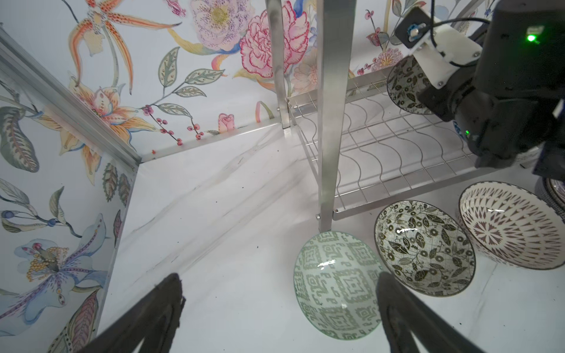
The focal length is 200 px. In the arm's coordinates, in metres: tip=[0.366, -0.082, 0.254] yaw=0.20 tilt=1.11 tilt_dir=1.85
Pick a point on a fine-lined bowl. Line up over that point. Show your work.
Fine-lined bowl: pixel (338, 267)
Spot straight below the gripper: (302, 312)
Offset right in the picture ≈ 0.056 m
Offset up in the picture ≈ 0.055 m
Picture right, in the arm's axes = (cos(yaw), sin(yaw)) = (cos(0.20), sin(0.20)) = (0.980, 0.199)
Picture up, in the arm's axes = (-sin(yaw), cos(yaw)) = (-0.199, 0.980)
Move = offset right * picture right + offset up * picture up = 0.056 * (0.980, 0.199) + 0.055 * (-0.199, 0.980) = (0.044, 0.065) m
Goal = tip + move = (0.366, -0.082) + (0.044, 0.065) = (0.410, -0.017) m
Length of the move = sqrt(0.044^2 + 0.065^2) = 0.078 m
Already lined up (within 0.02 m)? 0.078 >= 0.02, so no
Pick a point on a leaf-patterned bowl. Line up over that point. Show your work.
Leaf-patterned bowl: pixel (424, 248)
Spot straight below the gripper: (302, 312)
Offset right in the picture ≈ 0.188 m
Offset up in the picture ≈ 0.075 m
Picture right, in the arm's axes = (cos(yaw), sin(yaw)) = (cos(0.20), sin(0.20)) = (0.980, 0.199)
Picture up, in the arm's axes = (-sin(yaw), cos(yaw)) = (-0.199, 0.980)
Move = offset right * picture right + offset up * picture up = 0.188 * (0.980, 0.199) + 0.075 * (-0.199, 0.980) = (0.169, 0.111) m
Goal = tip + move = (0.366, -0.082) + (0.169, 0.111) = (0.535, 0.029) m
Length of the move = sqrt(0.169^2 + 0.111^2) = 0.202 m
Already lined up (within 0.02 m)? 0.202 >= 0.02, so no
